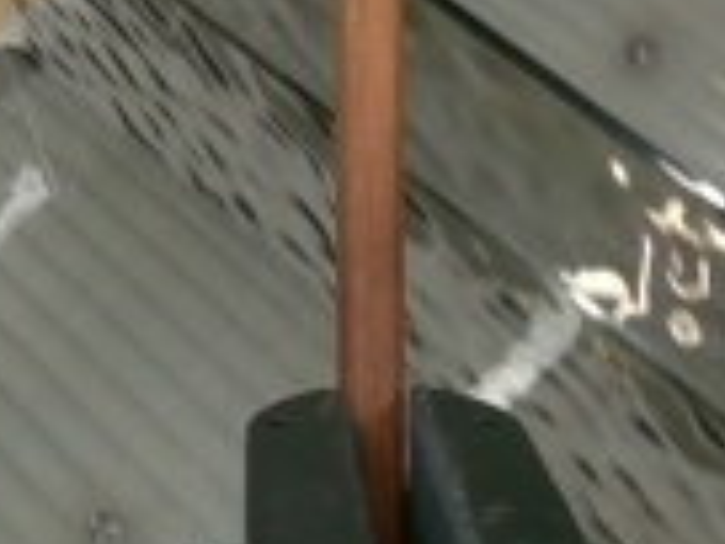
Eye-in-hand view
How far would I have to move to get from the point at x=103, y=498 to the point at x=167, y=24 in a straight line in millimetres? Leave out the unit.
103
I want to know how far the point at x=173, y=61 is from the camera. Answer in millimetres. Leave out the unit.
250
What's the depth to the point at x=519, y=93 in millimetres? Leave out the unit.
223
